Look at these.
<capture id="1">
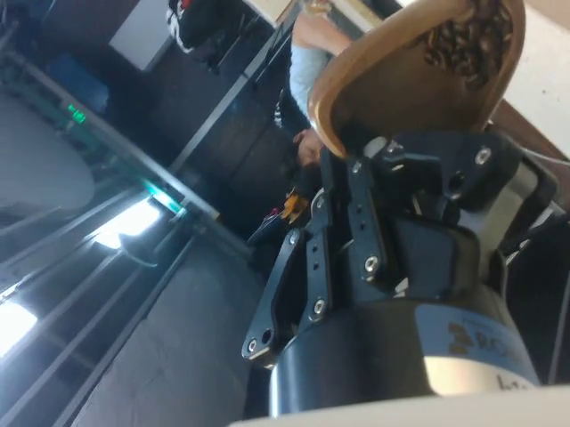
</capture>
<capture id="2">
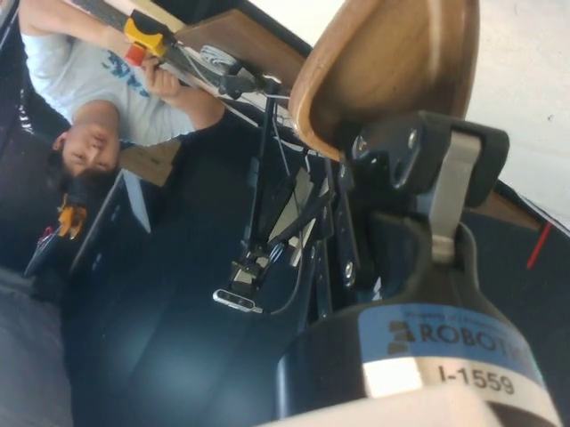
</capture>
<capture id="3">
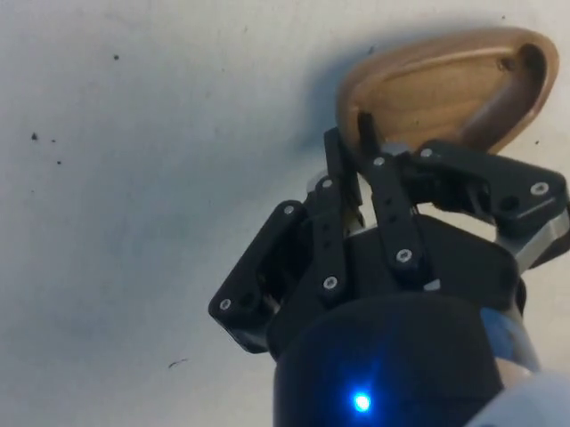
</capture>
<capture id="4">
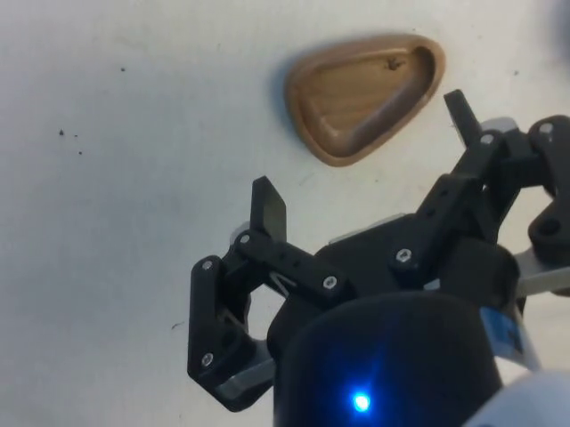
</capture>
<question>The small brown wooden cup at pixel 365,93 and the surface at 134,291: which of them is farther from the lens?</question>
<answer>the surface at 134,291</answer>
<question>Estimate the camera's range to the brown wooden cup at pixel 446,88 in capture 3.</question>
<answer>0.23 meters</answer>
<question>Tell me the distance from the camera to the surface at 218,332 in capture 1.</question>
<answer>3.56 meters</answer>
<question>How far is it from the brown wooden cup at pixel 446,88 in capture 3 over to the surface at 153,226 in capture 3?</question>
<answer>0.17 meters</answer>
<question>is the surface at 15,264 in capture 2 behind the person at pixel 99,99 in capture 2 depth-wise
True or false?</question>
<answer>true</answer>
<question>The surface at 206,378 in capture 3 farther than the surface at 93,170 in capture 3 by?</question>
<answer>0.11 meters</answer>
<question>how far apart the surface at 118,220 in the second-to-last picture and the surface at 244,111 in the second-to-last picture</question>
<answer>0.10 meters</answer>
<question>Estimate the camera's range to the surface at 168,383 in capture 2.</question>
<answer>2.45 meters</answer>
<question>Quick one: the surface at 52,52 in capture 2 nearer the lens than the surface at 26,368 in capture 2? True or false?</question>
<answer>true</answer>
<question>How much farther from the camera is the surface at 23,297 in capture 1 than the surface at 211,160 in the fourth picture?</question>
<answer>2.20 meters</answer>
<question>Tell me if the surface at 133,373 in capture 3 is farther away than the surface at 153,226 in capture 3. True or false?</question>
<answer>true</answer>
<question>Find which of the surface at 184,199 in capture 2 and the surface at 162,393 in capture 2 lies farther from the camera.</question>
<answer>the surface at 184,199 in capture 2</answer>
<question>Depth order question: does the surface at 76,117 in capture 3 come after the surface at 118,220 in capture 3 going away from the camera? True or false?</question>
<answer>false</answer>
